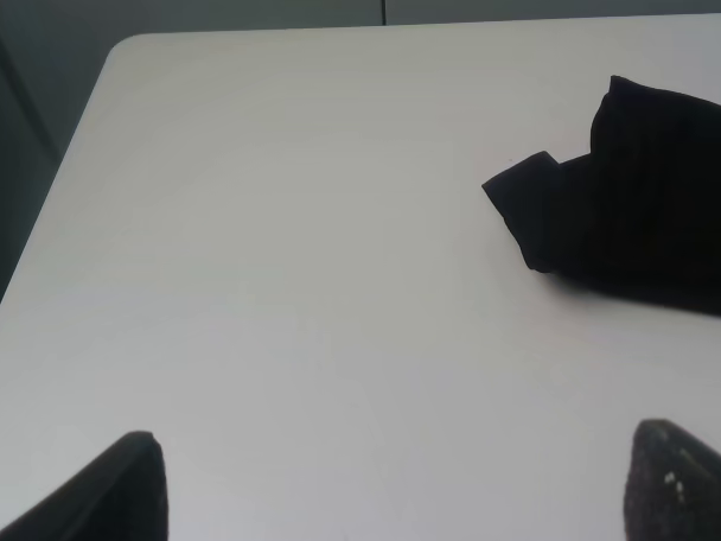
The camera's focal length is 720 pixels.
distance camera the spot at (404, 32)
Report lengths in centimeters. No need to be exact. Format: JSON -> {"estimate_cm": 66}
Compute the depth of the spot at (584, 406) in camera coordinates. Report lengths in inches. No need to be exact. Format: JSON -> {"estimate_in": 16}
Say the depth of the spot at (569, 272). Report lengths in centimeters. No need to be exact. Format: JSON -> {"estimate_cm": 46}
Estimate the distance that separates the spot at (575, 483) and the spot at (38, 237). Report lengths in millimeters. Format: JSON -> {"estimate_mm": 397}
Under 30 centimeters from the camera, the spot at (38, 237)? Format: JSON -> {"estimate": false}
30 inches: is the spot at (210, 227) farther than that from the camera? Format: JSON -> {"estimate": false}
